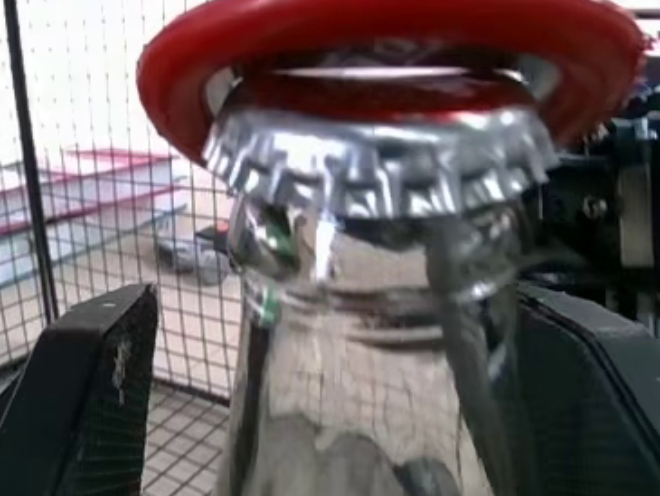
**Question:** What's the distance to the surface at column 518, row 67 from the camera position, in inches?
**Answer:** 2.7 in

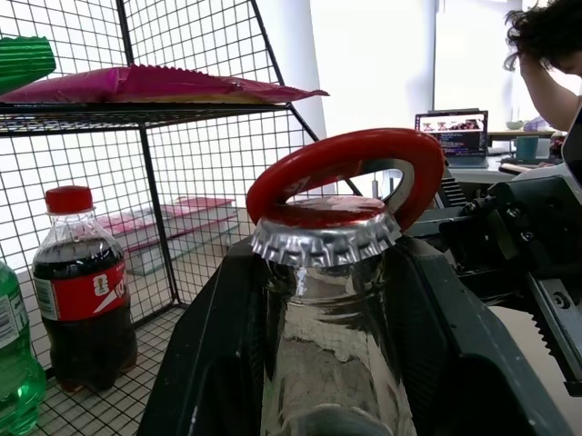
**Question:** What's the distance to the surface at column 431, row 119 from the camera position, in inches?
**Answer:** 63.2 in

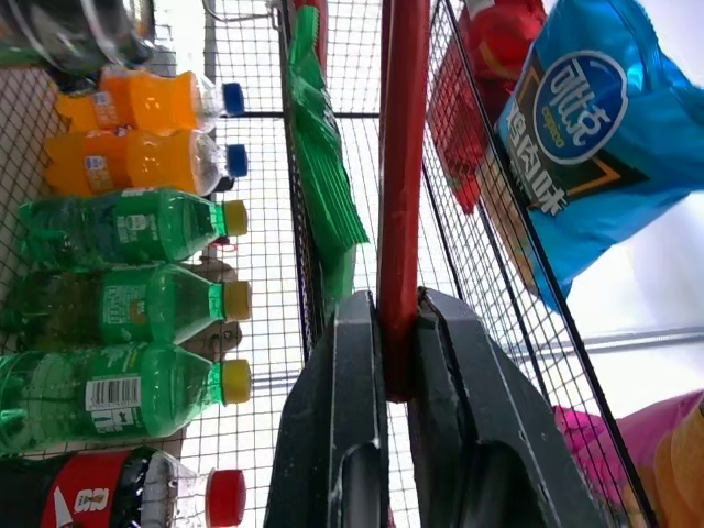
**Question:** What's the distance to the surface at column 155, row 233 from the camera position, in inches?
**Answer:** 12.9 in

